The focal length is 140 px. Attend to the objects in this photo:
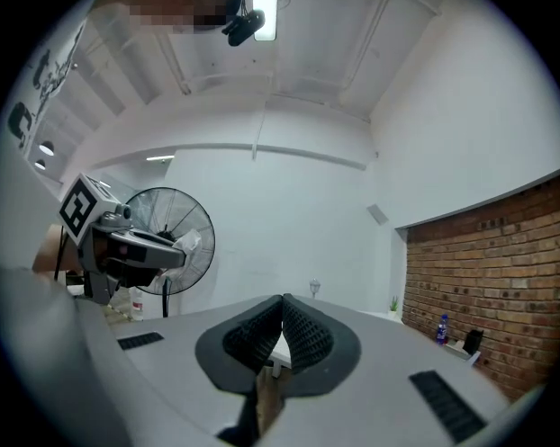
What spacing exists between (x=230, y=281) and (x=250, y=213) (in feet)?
2.293

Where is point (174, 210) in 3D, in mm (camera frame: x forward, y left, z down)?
(968, 880, -107)

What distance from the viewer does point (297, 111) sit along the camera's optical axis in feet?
5.355

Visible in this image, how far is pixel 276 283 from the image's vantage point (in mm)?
1229

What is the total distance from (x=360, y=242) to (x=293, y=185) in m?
0.958

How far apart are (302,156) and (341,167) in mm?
506

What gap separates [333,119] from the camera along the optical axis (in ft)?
5.352

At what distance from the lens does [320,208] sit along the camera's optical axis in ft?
4.583

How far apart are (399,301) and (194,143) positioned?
3.082 m

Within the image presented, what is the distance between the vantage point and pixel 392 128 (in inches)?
47.18

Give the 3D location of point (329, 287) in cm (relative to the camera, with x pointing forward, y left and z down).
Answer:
(123.1, -48.6, 63.4)

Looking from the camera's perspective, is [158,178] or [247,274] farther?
[158,178]

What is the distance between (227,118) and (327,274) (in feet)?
7.777

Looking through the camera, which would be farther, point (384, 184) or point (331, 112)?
point (331, 112)

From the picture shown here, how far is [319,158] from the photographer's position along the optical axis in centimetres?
152.6

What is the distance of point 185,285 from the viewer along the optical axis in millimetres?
985

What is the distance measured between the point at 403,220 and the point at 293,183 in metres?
1.219

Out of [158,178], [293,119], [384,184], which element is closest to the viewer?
[384,184]

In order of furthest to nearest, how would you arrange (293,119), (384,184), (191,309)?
(293,119), (384,184), (191,309)

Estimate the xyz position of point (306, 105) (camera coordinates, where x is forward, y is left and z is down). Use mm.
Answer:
(1669, -398, -1791)

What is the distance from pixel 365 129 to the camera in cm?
163.9

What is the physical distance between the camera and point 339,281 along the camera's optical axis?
1243 mm

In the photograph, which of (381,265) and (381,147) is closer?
(381,265)
